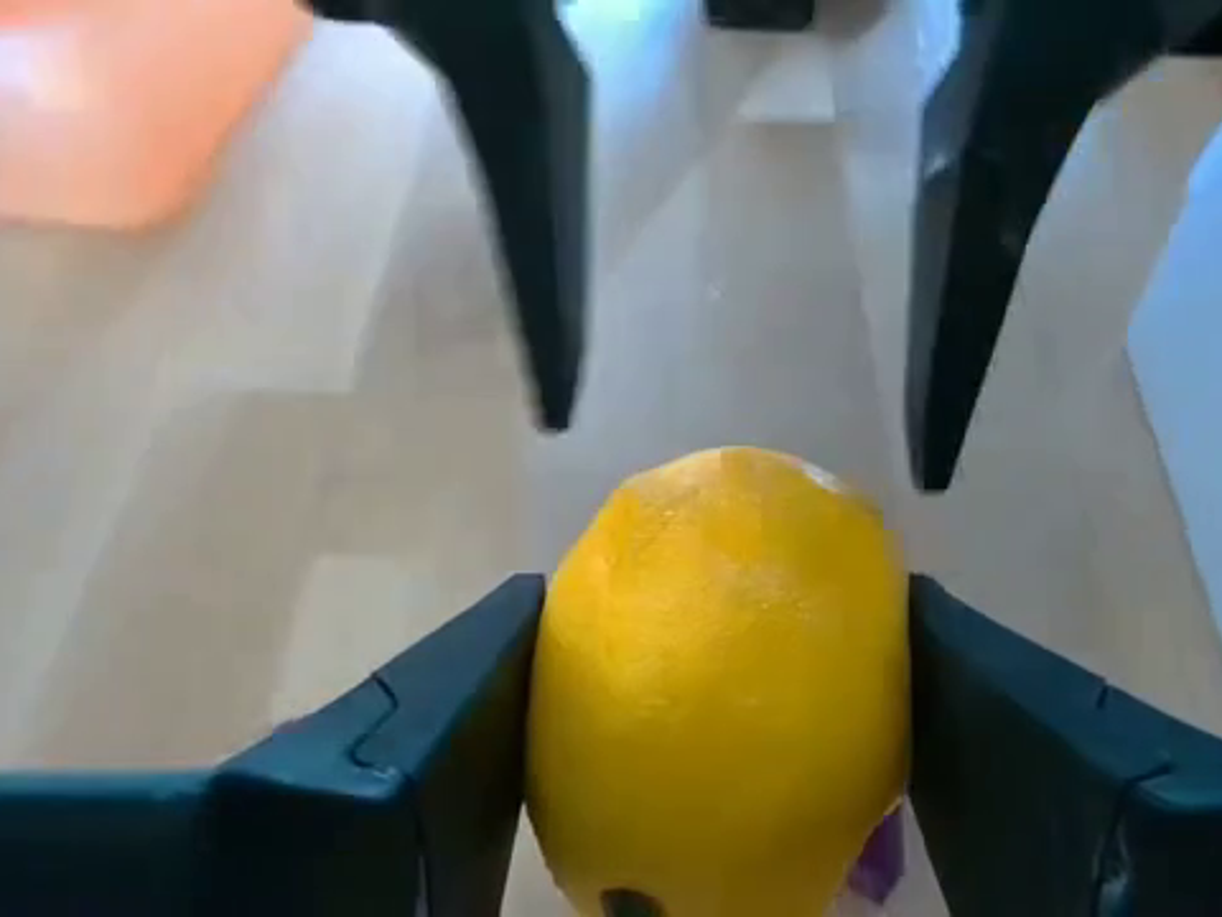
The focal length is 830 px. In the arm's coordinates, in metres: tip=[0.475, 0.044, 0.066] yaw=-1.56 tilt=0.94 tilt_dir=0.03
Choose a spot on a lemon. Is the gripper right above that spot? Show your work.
Lemon: pixel (714, 668)
Going straight down, the gripper lands at: (722, 611)
Offset right in the picture ≈ -0.003 m
Offset up in the picture ≈ -0.018 m
Picture right, in the arm's axes = (cos(yaw), sin(yaw)) = (cos(-1.56), sin(-1.56)) = (0.011, -1.000)
Picture up, in the arm's axes = (-sin(yaw), cos(yaw)) = (1.000, 0.011)
Move = offset right × picture right + offset up × picture up = -0.003 × (0.011, -1.000) + (-0.018) × (1.000, 0.011) = (-0.018, 0.003) m
New position = tip + move = (0.475, 0.044) + (-0.018, 0.003) = (0.457, 0.047) m
Distance to move = √((-0.018)² + 0.003²) = 0.018 m
Lined up (within 0.02 m)? 0.018 < 0.02, so yes
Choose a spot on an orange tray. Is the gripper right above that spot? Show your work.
Orange tray: pixel (67, 115)
Going straight down, the gripper lands at: (722, 611)
Offset right in the picture ≈ -0.168 m
Offset up in the picture ≈ 0.157 m
Picture right, in the arm's axes = (cos(yaw), sin(yaw)) = (cos(-1.56), sin(-1.56)) = (0.011, -1.000)
Picture up, in the arm's axes = (-sin(yaw), cos(yaw)) = (1.000, 0.011)
Move = offset right × picture right + offset up × picture up = -0.168 × (0.011, -1.000) + 0.157 × (1.000, 0.011) = (0.155, 0.170) m
New position = tip + move = (0.475, 0.044) + (0.155, 0.170) = (0.630, 0.214) m
Distance to move = √(0.155² + 0.170²) = 0.230 m
Lined up (within 0.02 m)? 0.230 ≥ 0.02, so no
